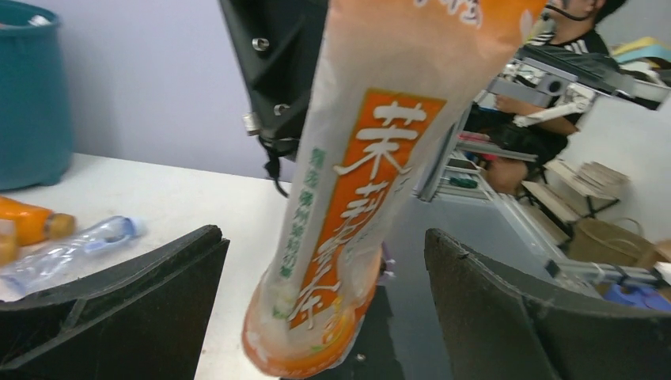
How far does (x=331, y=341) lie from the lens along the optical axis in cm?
12.8

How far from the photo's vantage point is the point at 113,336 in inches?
3.00

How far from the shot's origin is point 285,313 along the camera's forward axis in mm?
108

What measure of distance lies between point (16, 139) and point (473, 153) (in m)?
1.336

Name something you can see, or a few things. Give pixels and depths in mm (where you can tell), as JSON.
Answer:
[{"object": "seated person", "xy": [566, 39]}, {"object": "low bench", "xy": [549, 201], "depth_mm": 2462}, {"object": "brown bag", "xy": [605, 237], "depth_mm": 1964}]

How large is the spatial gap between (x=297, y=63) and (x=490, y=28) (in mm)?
88

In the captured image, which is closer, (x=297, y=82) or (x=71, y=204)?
(x=297, y=82)

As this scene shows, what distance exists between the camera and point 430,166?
81.6 centimetres

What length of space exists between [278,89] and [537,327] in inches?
4.94

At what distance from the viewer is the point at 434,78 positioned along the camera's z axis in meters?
0.067

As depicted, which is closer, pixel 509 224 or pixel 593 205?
pixel 509 224

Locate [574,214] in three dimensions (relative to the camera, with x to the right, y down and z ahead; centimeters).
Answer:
(166.0, 13.7, 233.2)

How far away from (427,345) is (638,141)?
8.033 ft

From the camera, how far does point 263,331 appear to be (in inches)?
4.69

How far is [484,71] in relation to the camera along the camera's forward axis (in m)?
0.069

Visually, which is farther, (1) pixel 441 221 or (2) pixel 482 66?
(1) pixel 441 221

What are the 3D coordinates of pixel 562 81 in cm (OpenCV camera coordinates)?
(45.2, -22.3, 66.9)

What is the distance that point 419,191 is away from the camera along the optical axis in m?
0.850
